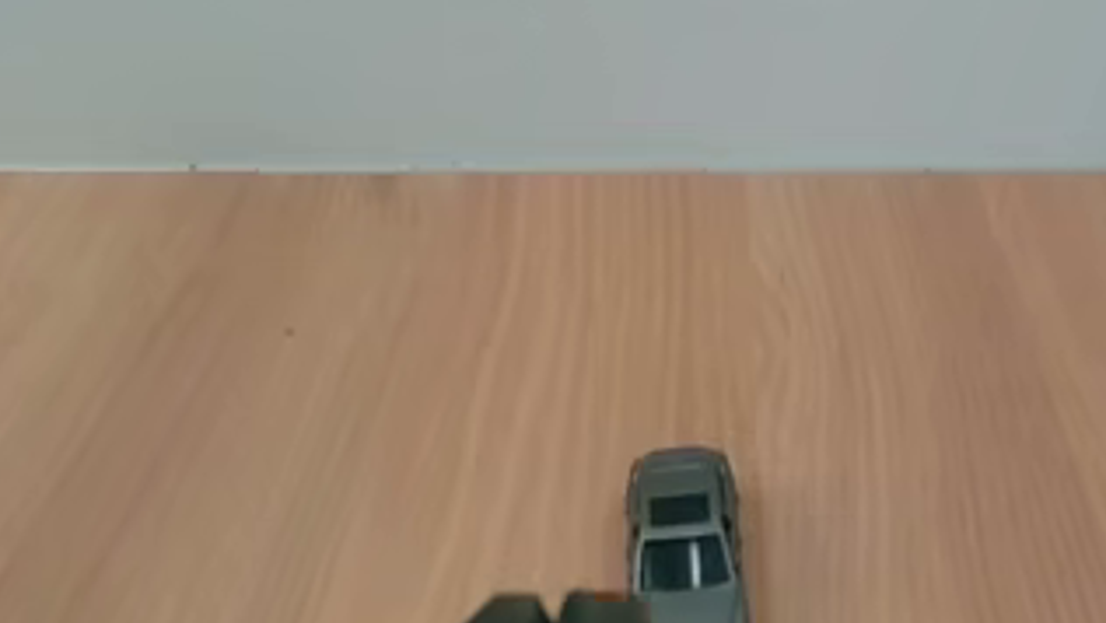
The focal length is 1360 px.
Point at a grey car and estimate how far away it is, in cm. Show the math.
Pixel: (687, 554)
Edges: (630, 572), (741, 561)
Apparent span = √((741 − 630)² + (572 − 561)²) = 112 px
True span ≈ 2.5 cm
Depth = focal length × true span ÷ apparent span = 1360 × 2.5 ÷ 112 = 30.4 cm
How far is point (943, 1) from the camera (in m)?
0.464
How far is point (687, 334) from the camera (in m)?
0.407
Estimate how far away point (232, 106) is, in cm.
48.2
